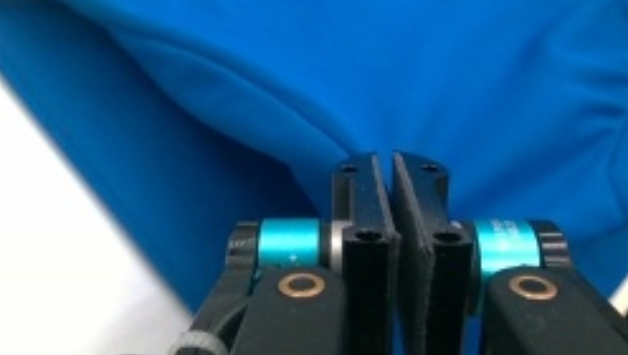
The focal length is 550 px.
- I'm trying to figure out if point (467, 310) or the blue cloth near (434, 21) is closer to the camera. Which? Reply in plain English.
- Of the two, point (467, 310) and the blue cloth near (434, 21), the one nearest the camera is point (467, 310).
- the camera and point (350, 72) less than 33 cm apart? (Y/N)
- Y
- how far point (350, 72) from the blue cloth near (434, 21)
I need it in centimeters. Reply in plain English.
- The vector from point (350, 72) to the blue cloth near (434, 21) has a length of 4.1 cm.
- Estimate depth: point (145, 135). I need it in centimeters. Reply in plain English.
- Seen from the camera, point (145, 135) lies at a depth of 16.3 cm.
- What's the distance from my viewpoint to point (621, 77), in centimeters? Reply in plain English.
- Along the camera's viewing axis, point (621, 77) is 19.4 cm out.
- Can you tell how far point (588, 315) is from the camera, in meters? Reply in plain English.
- The distance between the lens and point (588, 315) is 0.066 m.
